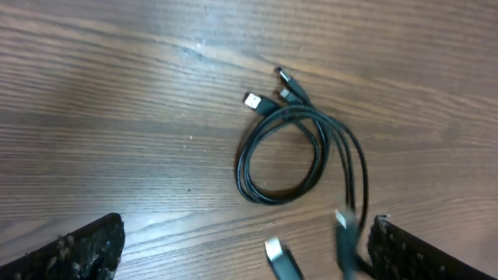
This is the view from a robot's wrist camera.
(1) what's the forward distance to the stiff plug @ x=253, y=100 from the fingertips along the gripper's axis
Round it.
Solution: 6 inches
